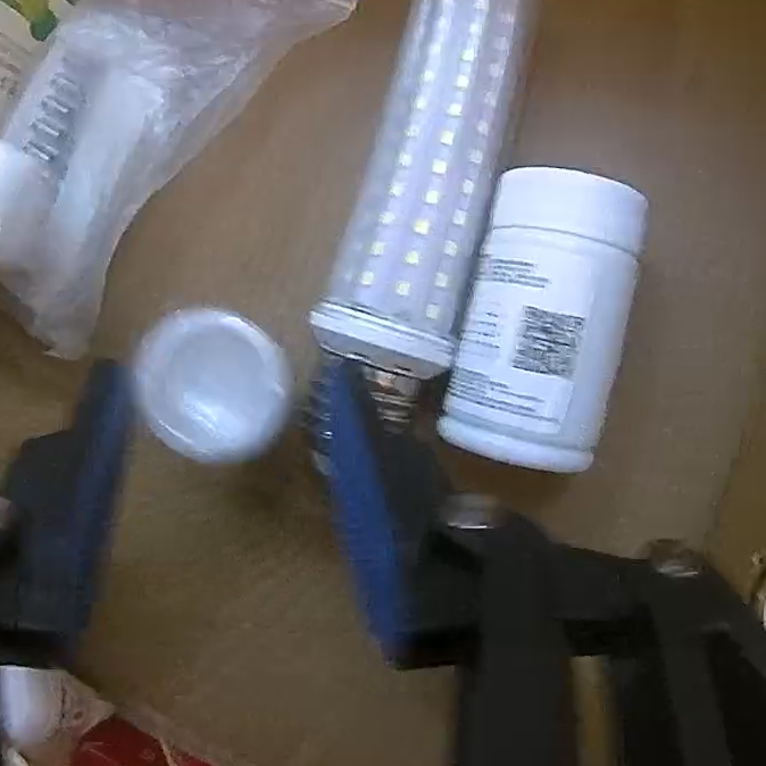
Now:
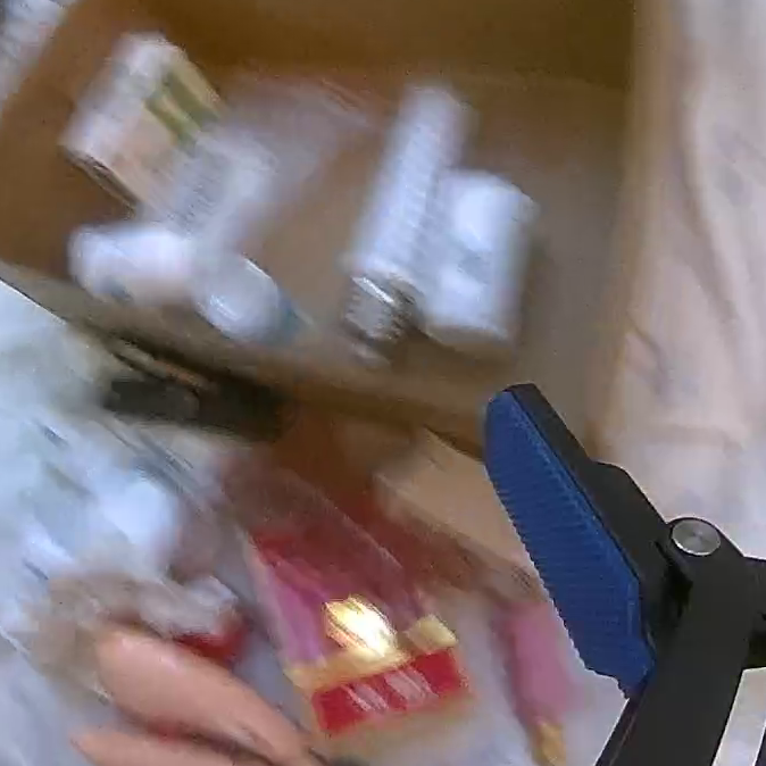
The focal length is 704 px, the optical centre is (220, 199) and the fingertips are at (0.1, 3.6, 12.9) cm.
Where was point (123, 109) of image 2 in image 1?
out of view
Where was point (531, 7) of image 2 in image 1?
out of view
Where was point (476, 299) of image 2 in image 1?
[548, 402]
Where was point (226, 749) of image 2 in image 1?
out of view
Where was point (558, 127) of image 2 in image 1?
[700, 46]
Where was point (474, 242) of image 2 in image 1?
[546, 292]
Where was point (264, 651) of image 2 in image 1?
out of view
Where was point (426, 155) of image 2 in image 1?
[446, 81]
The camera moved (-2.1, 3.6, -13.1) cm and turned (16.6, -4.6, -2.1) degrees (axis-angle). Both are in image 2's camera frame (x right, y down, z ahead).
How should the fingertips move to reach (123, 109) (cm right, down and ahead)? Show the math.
In image 1: out of view, so can't triangulate
Estimated depth ≈ 31.3 cm
Right of the camera = (x - centre x) × depth / focal length = (123 - 220) × 31.3 / 704 = -4.3 cm
Down from the camera = (y - centre y) × depth / focal length = (109 - 199) × 31.3 / 704 = -4.0 cm
Offset = (right, down, depth) - fingertips = (-4.3, -4.0, 31.3) - (0.1, 3.6, 12.9) = (-4.4, -7.6, 18.4) cm
If I closed now, would that point be between the fingertips? no
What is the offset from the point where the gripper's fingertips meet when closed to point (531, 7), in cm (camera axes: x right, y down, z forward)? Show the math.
In image 1: out of view, so can't triangulate
Estimated depth ≈ 24.3 cm
Right of the camera ≈ 11.9 cm
Down from the camera ≈ -7.3 cm
Offset = (right, down, depth) - fingertips = (11.9, -7.3, 24.3) - (0.1, 3.6, 12.9) = (11.8, -10.9, 11.4) cm
If I closed now, would that point be between the fingertips? no
